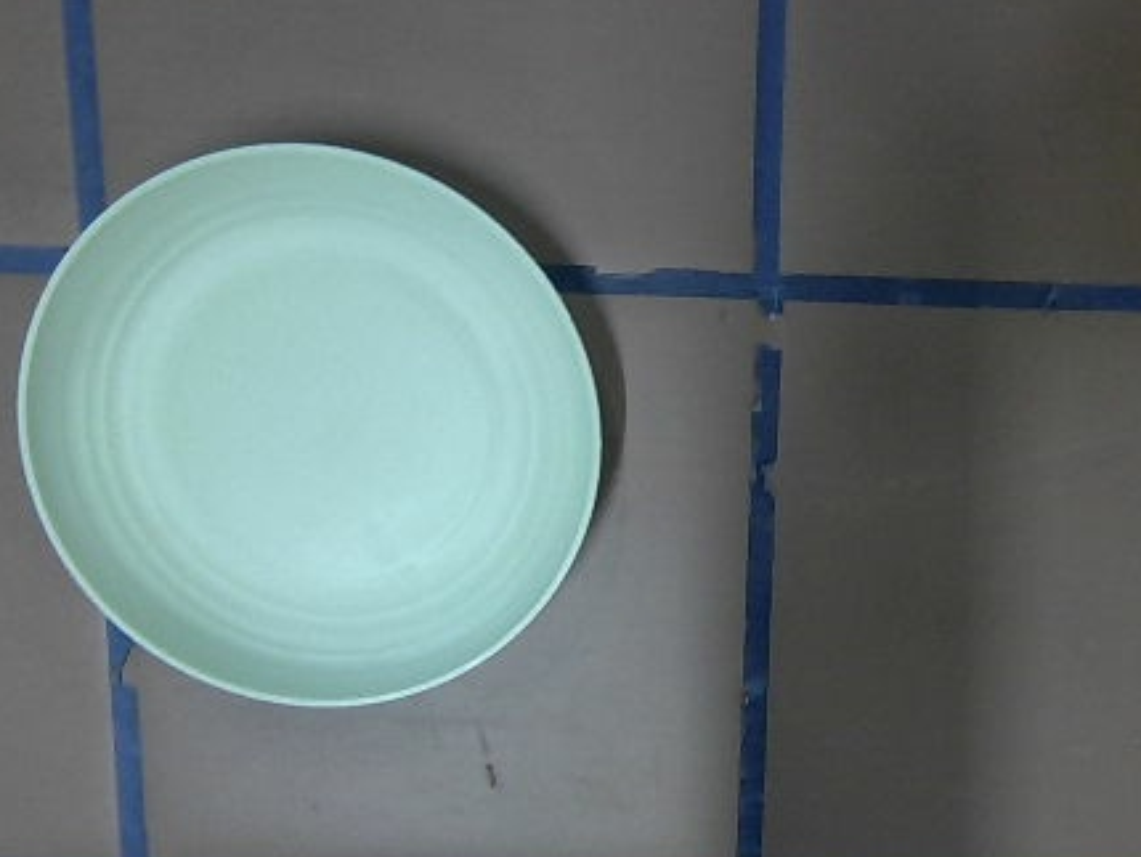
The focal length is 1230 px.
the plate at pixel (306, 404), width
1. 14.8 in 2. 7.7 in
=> 2.
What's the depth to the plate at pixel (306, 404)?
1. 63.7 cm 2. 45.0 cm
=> 2.
